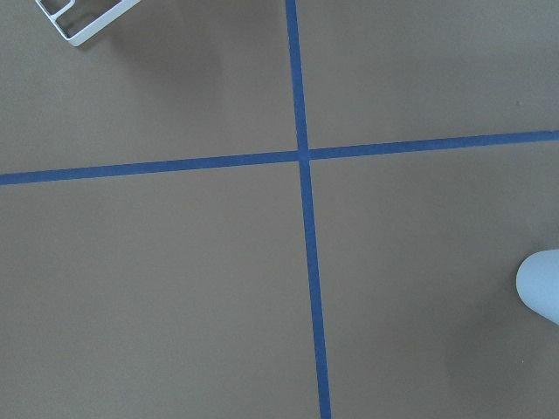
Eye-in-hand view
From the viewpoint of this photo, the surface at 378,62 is 38.0 cm away.
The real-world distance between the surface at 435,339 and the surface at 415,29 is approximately 29.0 cm.
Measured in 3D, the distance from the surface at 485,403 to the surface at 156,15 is 47.4 cm.
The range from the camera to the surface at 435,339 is 37.6 cm.
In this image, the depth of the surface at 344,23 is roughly 38.1 cm.
